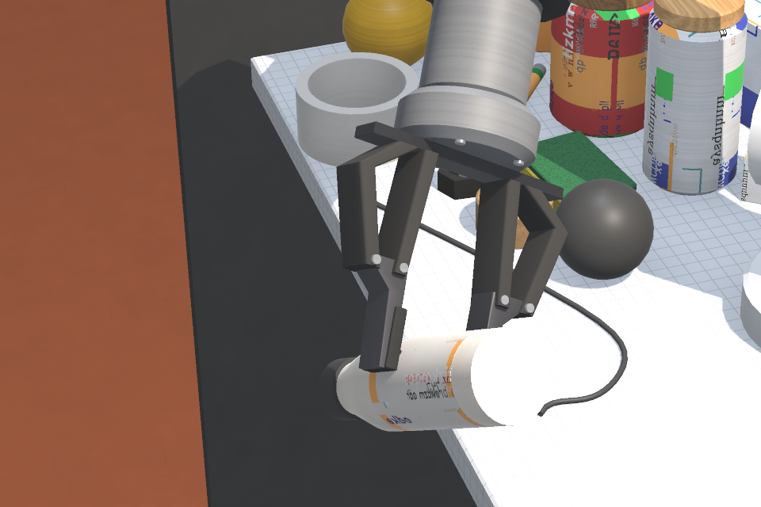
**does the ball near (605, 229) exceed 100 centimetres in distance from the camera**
yes

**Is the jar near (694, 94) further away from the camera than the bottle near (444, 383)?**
yes

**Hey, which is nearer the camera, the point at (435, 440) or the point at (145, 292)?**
the point at (435, 440)

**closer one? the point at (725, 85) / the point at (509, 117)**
the point at (509, 117)

